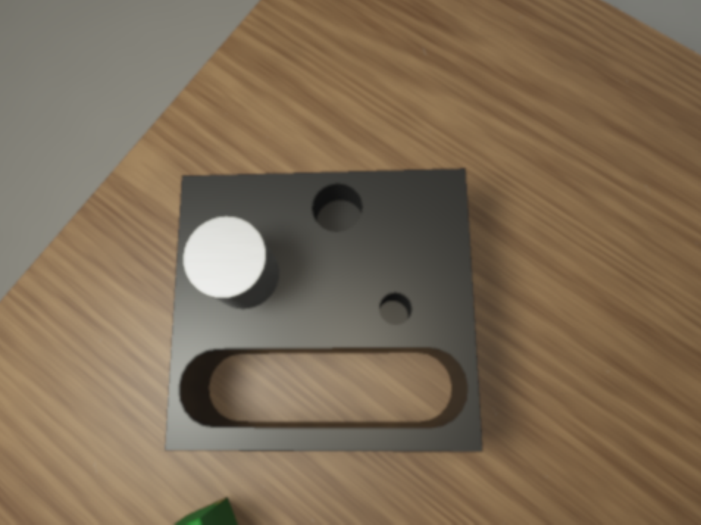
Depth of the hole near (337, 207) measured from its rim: 27mm
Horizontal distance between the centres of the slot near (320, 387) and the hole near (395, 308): 52mm
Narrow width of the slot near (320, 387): 38mm
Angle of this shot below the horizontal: 77 degrees
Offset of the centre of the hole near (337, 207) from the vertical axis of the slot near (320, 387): 90mm
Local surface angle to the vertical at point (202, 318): 90 degrees
